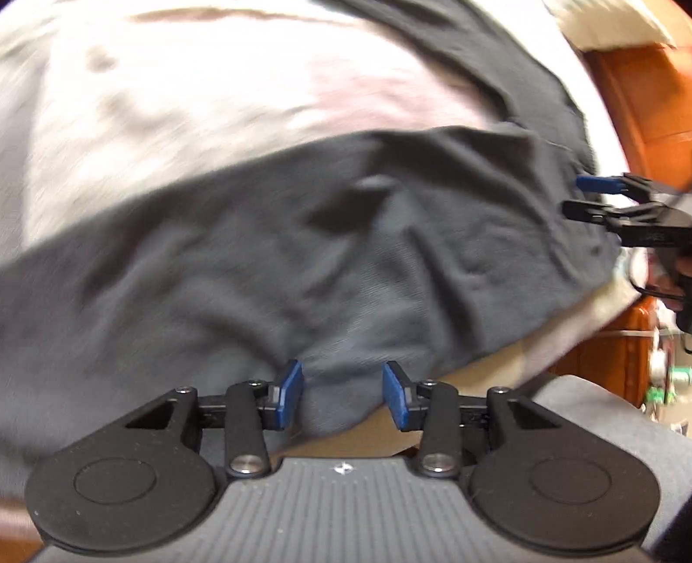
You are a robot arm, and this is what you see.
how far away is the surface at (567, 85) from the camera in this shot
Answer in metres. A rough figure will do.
The surface at (567, 85) sits about 0.50 m away.
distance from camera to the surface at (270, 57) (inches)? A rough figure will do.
Somewhere near 7 in.
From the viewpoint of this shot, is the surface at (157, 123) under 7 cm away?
No
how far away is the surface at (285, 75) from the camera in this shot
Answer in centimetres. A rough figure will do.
The camera is 18 cm from the surface at (285, 75).
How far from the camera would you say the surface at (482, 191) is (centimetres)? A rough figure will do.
24 cm or so.
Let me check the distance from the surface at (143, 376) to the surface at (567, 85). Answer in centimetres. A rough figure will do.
Roughly 84 cm in a straight line.
